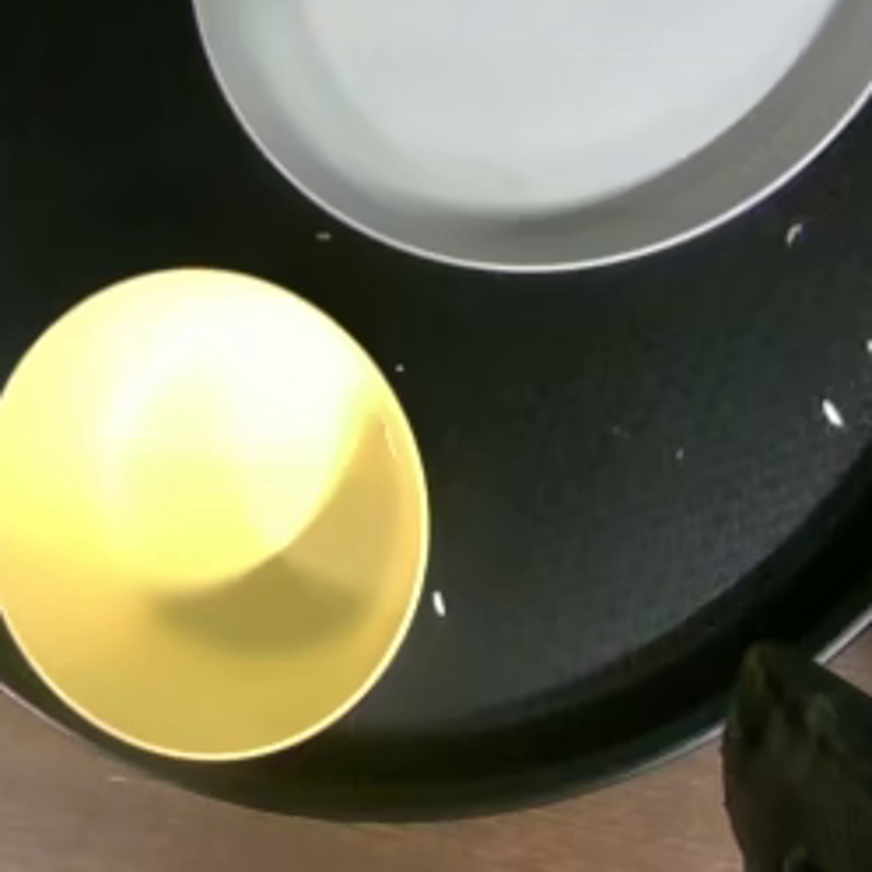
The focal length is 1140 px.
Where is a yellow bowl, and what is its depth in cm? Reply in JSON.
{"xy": [204, 481], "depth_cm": 31.8}
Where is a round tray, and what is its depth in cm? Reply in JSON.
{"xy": [681, 523], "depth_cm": 28.7}
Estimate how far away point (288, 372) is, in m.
0.31
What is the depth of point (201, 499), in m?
0.32
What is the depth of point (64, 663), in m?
0.30
